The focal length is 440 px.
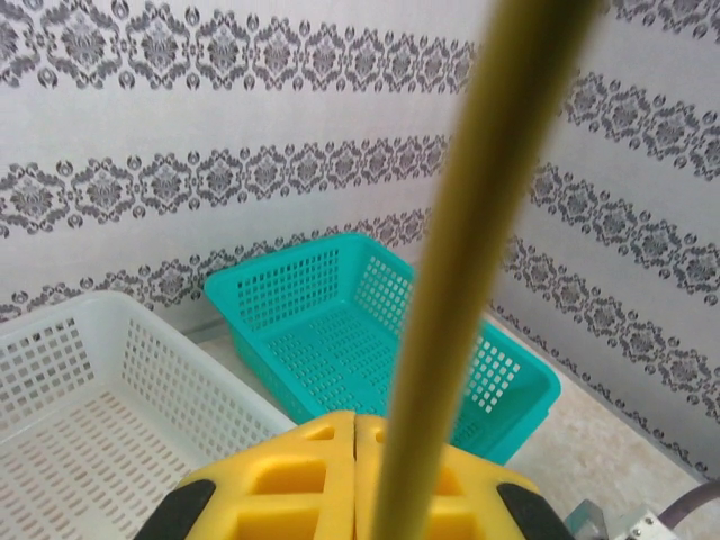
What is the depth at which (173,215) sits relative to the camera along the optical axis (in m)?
0.491

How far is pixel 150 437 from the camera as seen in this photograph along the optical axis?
0.441m

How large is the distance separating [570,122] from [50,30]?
24.81 inches

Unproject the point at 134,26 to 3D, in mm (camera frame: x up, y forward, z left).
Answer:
(209, 370, 185)

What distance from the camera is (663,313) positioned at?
60.2 cm

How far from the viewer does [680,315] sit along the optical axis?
23.09 inches

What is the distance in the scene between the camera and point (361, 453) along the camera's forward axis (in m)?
0.073

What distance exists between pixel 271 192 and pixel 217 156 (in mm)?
90

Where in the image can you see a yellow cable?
(484, 225)

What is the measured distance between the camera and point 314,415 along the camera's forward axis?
38.7cm

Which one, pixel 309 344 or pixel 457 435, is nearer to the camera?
pixel 457 435

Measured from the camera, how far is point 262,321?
584 millimetres

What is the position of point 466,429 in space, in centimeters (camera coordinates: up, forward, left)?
(-18.7, 53.2, -13.7)

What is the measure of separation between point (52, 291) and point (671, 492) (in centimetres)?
73.6

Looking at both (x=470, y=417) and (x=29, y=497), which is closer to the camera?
(x=29, y=497)

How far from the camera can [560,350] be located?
73.5 cm

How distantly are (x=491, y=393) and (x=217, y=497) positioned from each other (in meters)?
0.528

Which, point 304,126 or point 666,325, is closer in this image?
point 304,126
